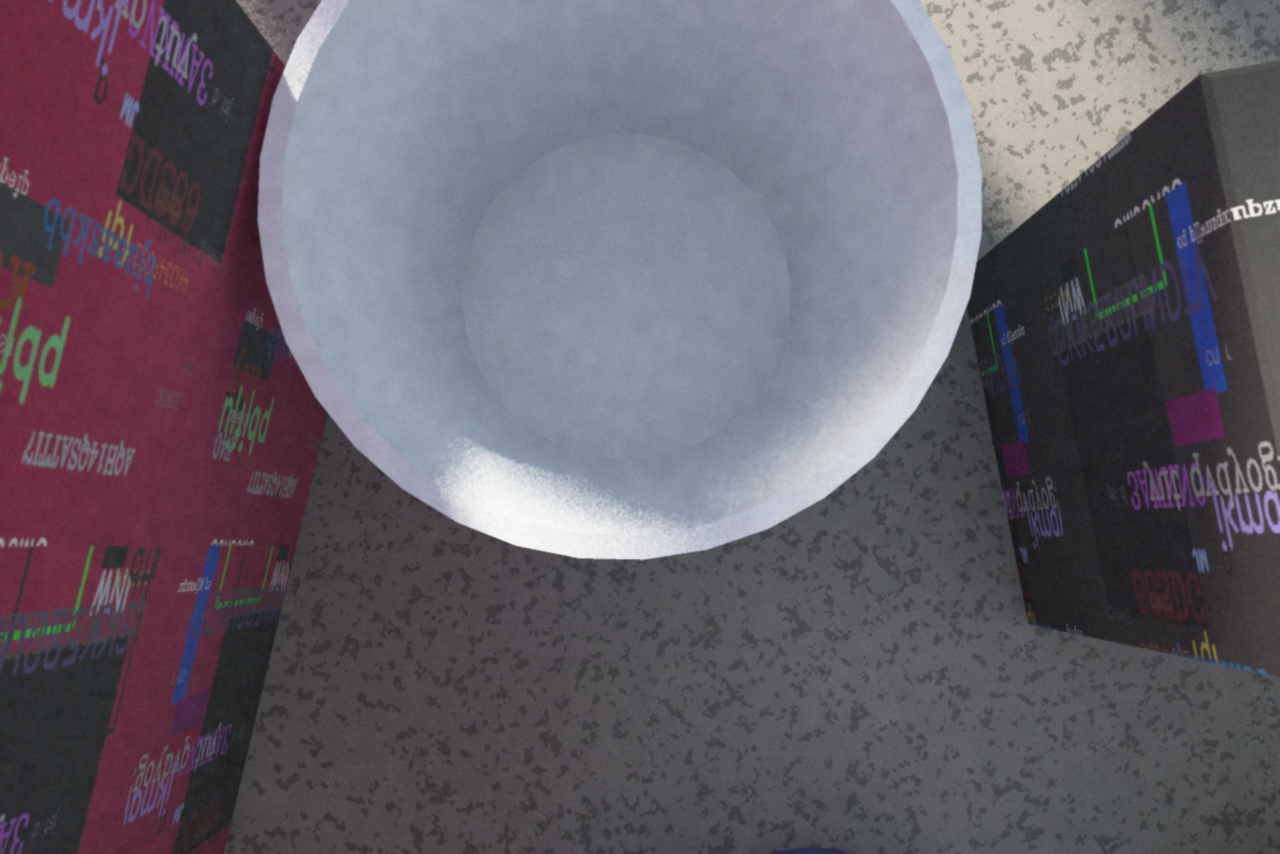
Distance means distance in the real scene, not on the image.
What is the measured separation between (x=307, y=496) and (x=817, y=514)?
0.293 ft

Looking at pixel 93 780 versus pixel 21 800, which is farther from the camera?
pixel 93 780

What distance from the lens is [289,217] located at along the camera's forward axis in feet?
0.656

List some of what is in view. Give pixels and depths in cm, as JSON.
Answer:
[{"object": "cup", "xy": [620, 252], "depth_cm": 27.7}]

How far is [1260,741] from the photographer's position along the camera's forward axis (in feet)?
0.901

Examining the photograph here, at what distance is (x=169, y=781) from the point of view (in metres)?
0.227

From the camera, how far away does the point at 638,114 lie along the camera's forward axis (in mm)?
271

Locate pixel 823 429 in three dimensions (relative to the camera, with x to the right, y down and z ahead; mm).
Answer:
(25, 0, 214)

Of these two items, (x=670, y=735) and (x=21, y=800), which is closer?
(x=21, y=800)

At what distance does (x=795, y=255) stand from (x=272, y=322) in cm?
9.2

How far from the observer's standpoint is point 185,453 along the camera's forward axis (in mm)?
200

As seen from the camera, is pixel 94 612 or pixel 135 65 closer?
pixel 135 65

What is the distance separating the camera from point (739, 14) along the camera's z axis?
22.9 centimetres

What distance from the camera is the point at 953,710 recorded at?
27.5cm

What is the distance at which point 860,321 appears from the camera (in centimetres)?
23.1

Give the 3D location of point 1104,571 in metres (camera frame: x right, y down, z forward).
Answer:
(0.066, 0.020, 0.224)

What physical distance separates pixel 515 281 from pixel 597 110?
0.108ft

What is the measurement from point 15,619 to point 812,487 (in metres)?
0.092
